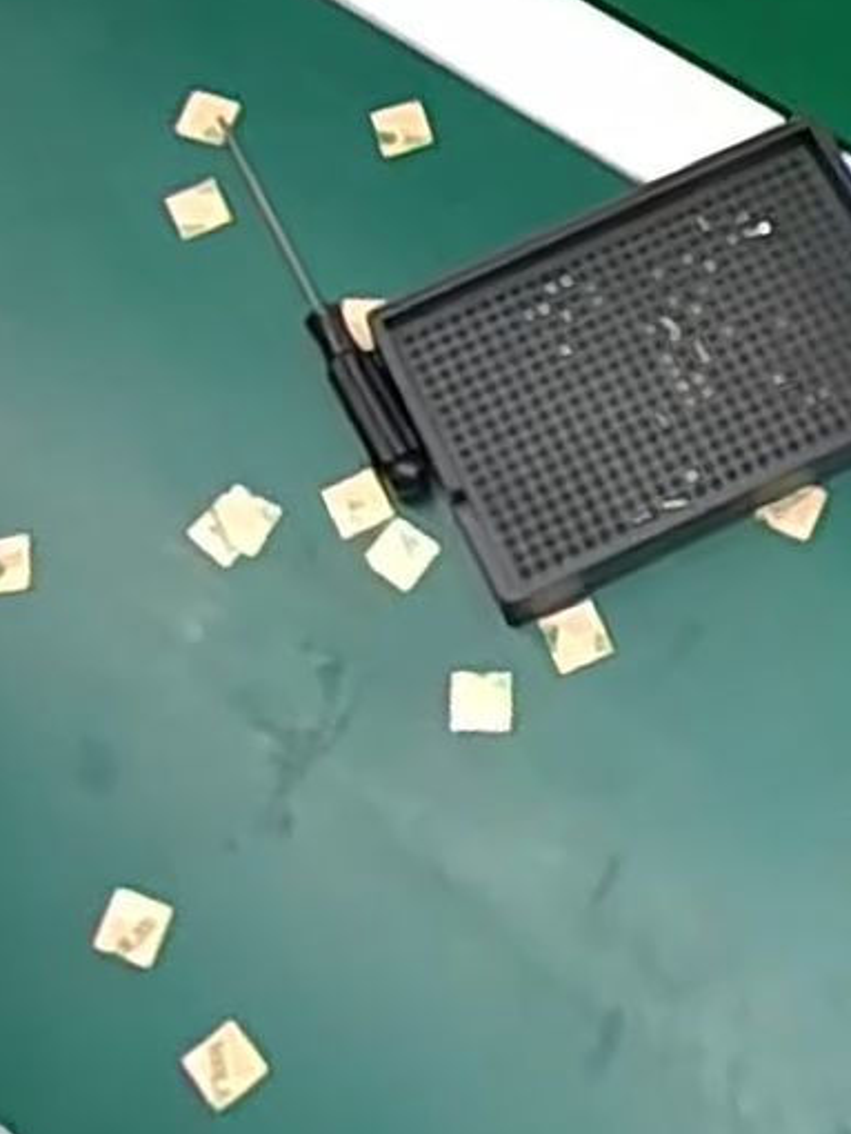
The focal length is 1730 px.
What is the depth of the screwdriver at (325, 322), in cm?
48.0
